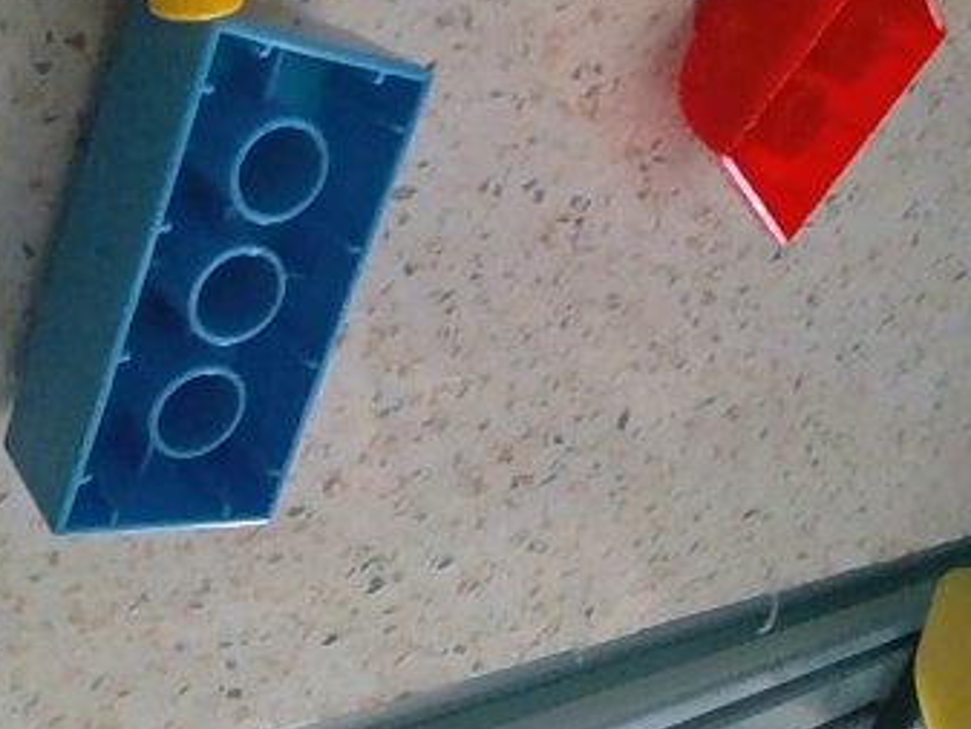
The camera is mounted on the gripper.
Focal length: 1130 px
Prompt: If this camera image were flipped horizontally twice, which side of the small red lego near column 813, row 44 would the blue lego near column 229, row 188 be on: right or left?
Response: Left.

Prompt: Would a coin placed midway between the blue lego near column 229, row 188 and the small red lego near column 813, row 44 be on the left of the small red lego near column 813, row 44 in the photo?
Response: Yes.

